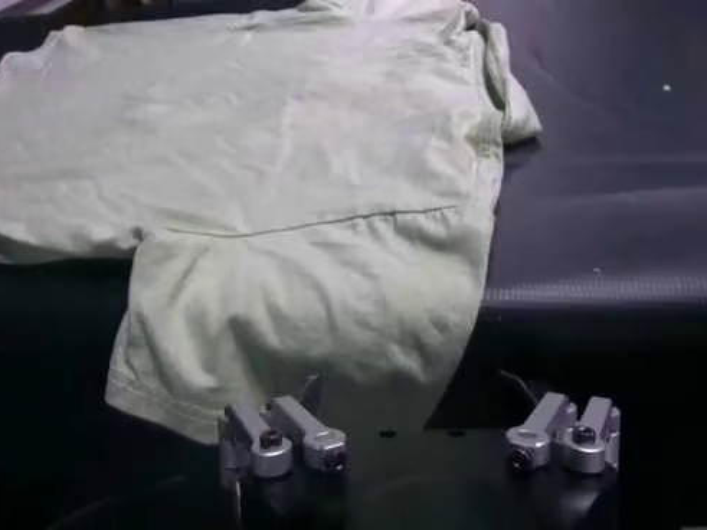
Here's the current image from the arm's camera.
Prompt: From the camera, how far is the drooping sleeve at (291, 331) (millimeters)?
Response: It's about 221 mm away.

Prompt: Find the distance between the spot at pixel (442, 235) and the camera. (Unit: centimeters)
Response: Depth: 24.1 cm.

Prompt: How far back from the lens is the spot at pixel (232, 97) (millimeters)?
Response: 409 mm from the camera.

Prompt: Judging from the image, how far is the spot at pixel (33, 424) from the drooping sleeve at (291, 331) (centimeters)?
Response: 16.8 cm

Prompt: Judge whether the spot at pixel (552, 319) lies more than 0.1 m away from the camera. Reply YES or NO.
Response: YES

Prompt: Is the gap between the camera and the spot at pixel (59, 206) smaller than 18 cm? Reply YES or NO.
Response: NO

